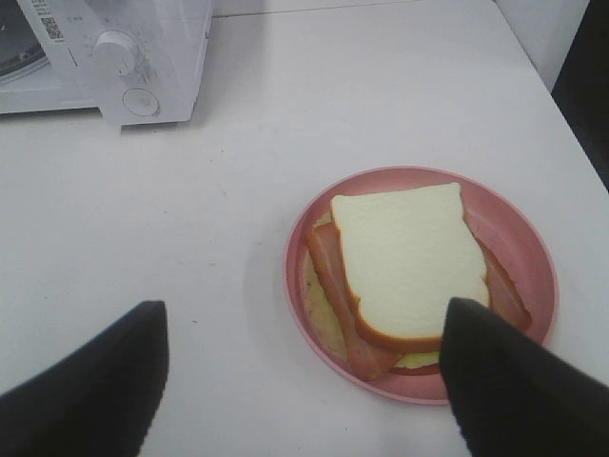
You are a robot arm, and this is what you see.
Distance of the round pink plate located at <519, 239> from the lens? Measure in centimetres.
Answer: 39.3 cm
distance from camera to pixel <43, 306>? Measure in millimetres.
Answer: 406 mm
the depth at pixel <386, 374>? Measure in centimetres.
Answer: 34.7 cm
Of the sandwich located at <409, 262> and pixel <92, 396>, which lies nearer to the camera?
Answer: Pixel <92, 396>
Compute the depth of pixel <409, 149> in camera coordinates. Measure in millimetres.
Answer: 497 mm
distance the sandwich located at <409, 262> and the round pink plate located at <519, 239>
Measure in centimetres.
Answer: 10.9 cm
